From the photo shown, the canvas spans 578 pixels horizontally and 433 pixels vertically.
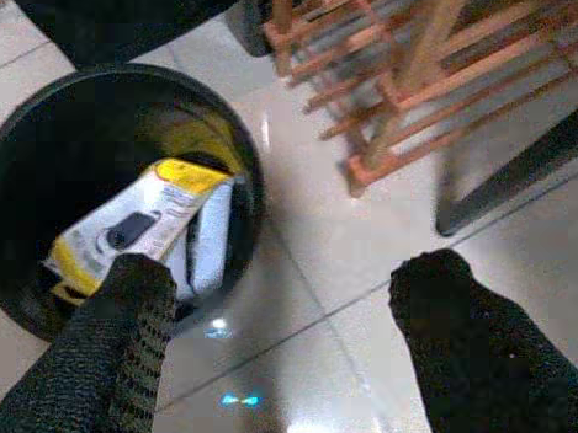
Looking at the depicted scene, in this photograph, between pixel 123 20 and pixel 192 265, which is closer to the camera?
pixel 192 265

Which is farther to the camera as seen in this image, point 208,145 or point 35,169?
point 208,145

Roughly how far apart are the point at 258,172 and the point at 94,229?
186 mm

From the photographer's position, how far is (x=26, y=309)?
0.392 meters

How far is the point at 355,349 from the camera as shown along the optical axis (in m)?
0.601

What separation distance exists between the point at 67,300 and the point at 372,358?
354 millimetres

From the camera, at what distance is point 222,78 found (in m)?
0.680

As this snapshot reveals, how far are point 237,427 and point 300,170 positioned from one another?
0.329 metres

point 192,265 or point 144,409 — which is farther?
point 192,265

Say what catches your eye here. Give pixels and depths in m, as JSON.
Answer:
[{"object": "yellow-and-white packet", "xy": [136, 231], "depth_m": 0.497}]

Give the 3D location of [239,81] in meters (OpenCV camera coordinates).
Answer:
(-0.068, -0.183, 0.679)

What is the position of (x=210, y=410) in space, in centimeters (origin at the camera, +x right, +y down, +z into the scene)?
(-9.5, 23.4, 58.4)

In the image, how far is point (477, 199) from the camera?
1.691 ft

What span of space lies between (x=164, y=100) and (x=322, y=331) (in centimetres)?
32.9

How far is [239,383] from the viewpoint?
59.2 cm

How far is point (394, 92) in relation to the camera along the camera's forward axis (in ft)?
1.303

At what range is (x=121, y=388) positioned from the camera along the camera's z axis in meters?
0.064

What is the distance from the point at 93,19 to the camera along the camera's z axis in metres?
0.588
